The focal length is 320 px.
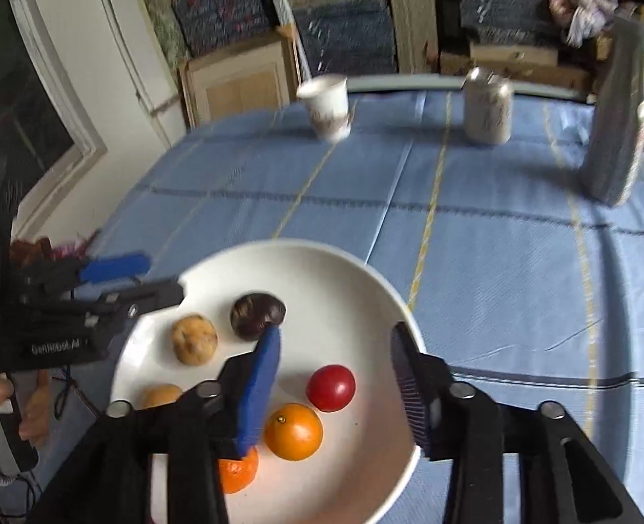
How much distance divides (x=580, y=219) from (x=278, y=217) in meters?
0.340

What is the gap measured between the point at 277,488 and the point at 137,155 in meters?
1.522

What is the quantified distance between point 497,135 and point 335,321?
30.8cm

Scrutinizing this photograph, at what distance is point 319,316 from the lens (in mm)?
252

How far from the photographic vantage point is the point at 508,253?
0.250 meters

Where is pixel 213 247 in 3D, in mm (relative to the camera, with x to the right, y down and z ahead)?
(-129, -16, 361)

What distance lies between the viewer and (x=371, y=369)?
0.696ft

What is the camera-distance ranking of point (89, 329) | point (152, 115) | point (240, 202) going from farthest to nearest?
point (152, 115) > point (240, 202) > point (89, 329)

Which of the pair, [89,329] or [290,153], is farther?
[290,153]

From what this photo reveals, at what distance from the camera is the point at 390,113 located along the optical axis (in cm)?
45.9

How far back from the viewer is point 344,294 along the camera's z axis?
247 millimetres

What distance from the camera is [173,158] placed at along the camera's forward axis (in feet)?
1.870

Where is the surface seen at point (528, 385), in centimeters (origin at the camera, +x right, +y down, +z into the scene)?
(14.5, 9.0, 17.7)

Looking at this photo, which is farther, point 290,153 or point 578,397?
point 290,153

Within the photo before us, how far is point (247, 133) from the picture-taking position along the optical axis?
55.3cm

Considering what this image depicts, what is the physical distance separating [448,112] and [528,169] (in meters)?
0.174

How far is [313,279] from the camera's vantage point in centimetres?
26.5
